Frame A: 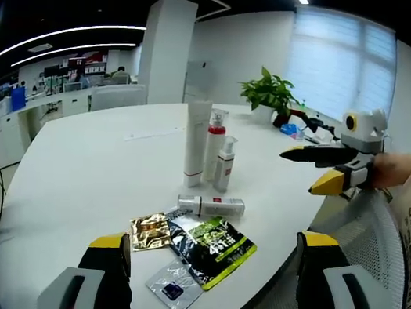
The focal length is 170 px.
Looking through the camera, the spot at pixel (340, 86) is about 57.7 inches away.
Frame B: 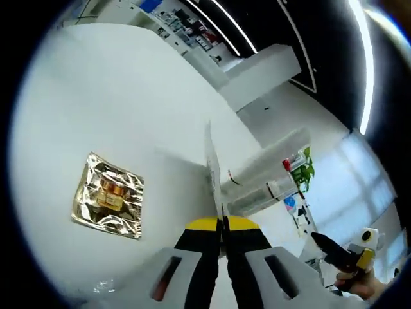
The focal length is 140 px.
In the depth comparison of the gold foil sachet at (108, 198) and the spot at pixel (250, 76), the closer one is the gold foil sachet at (108, 198).
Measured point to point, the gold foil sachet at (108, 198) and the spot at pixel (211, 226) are 3.5 inches apart.
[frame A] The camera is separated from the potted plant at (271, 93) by 36.0 inches.
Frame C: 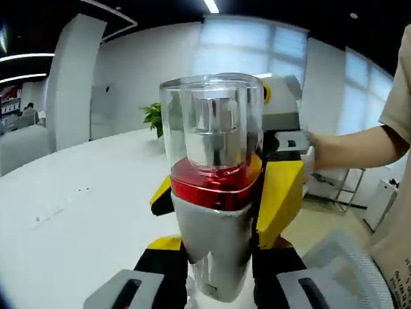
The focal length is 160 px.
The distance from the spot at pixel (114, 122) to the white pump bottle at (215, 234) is 126.1 inches.
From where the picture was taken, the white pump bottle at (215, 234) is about 2.6 inches away.
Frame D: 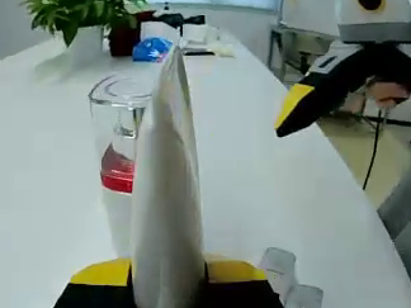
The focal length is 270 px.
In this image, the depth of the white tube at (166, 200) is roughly 2.8 inches.
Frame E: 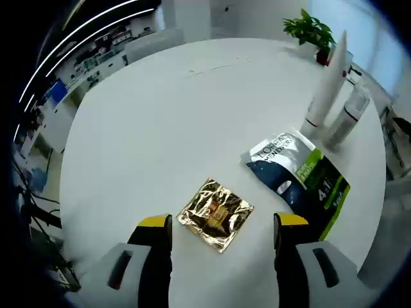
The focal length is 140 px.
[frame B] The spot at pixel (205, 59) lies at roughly 35.4 inches from the camera.
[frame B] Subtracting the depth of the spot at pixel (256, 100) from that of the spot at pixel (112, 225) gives -126.5 inches.
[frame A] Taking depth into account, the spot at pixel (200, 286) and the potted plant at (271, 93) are 40.0 inches apart.
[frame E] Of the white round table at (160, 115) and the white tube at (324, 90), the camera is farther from the white round table.
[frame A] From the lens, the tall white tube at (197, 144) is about 12.7 inches away.
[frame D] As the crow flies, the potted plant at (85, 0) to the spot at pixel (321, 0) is 78.8 inches.
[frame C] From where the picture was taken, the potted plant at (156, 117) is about 34.3 inches away.
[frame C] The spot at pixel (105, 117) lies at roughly 106.1 inches from the camera.
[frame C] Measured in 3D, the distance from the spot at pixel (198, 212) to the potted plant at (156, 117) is 34.9 inches.
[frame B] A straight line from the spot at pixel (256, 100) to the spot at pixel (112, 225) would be 147.4 inches long.
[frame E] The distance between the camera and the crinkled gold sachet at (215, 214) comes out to 5.5 inches.
